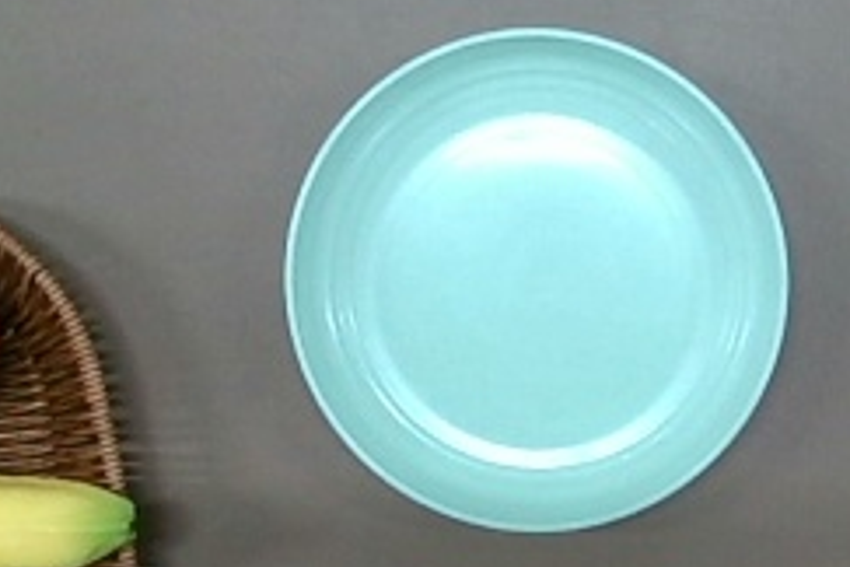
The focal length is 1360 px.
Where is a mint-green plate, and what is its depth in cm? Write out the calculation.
Pixel: (536, 278)
Opposite edges: (536, 29), (536, 533)
Size in pixels = 533 − 29 = 504 px
Real size ≈ 19.9 cm
Depth = focal length × real size ÷ size in pixels = 1360 × 19.9 ÷ 504 = 53.7 cm
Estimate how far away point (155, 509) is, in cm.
57.6
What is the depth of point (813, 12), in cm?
54.0
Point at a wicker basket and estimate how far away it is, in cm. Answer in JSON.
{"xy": [71, 442], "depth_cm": 56.1}
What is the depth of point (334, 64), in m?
0.553
